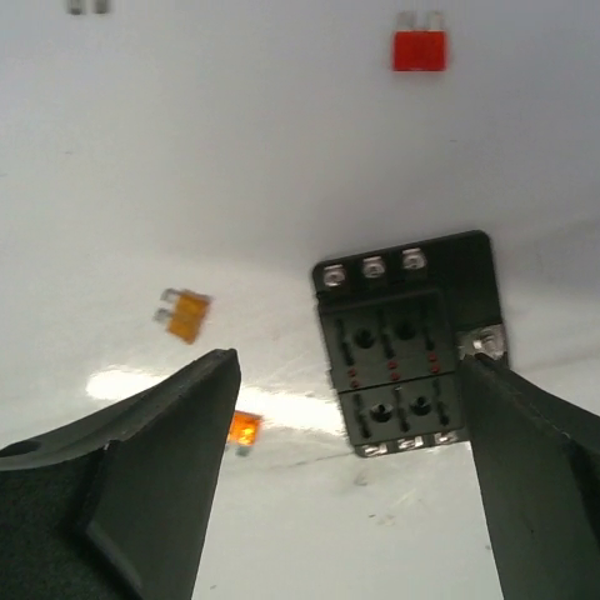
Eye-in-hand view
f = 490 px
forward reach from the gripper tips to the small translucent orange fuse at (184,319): 0.04 m.
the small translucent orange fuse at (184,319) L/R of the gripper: Left.
